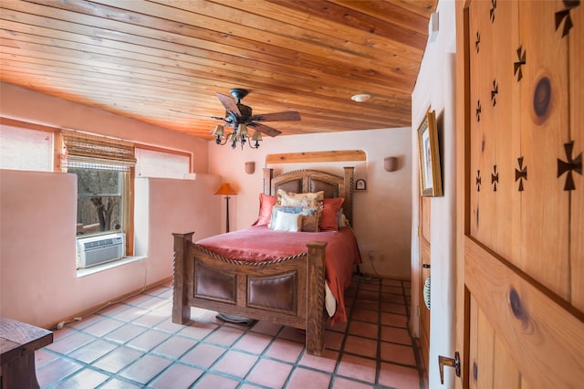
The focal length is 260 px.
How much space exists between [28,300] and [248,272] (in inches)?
75.1

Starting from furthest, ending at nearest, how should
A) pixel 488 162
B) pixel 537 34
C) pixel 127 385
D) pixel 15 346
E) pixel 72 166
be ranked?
1. pixel 72 166
2. pixel 127 385
3. pixel 15 346
4. pixel 488 162
5. pixel 537 34

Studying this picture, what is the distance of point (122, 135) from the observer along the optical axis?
328 centimetres

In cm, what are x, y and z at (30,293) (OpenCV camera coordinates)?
(-227, 86, 228)

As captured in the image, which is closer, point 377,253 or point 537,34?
point 537,34

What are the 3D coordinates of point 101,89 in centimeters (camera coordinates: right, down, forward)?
(-174, -96, 241)

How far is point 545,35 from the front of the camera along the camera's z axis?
370mm

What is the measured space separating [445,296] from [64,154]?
345cm

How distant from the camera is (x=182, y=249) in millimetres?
2500

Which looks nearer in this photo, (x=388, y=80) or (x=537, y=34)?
(x=537, y=34)

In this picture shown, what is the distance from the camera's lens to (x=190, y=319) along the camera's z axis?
259 cm

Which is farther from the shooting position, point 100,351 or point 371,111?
point 371,111

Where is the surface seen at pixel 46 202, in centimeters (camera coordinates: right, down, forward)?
(-223, 7, 240)

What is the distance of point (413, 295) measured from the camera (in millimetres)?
2398

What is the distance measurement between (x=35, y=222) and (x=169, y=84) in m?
1.70

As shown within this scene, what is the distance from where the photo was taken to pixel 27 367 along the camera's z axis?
1214 mm

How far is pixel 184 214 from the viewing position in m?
3.96

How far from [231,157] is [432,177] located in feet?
12.9

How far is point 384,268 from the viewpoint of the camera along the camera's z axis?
12.7 feet

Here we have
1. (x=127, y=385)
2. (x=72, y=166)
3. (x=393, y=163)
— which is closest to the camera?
(x=127, y=385)

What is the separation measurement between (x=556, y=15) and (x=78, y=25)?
206 centimetres

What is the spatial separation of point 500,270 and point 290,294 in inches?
72.7

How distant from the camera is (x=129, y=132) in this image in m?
3.35
